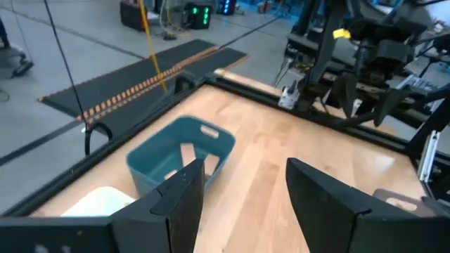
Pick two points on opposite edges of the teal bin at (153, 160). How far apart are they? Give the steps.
Actual size: about 21.5 cm
Edge pixels: (127, 160), (233, 146)
Apparent size = sqrt((233 - 127)^2 + (160 - 146)^2) = 107 px
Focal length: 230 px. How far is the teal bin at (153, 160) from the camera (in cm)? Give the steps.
Distance = focal length * actual size / apparent size = 230 * 21.5 / 107 = 46.2 cm
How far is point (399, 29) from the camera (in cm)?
40.1
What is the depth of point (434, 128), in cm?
65.5
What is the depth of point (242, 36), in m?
4.650
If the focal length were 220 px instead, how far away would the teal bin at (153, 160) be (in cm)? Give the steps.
Distance = focal length * actual size / apparent size = 220 * 21.5 / 107 = 44.2 cm
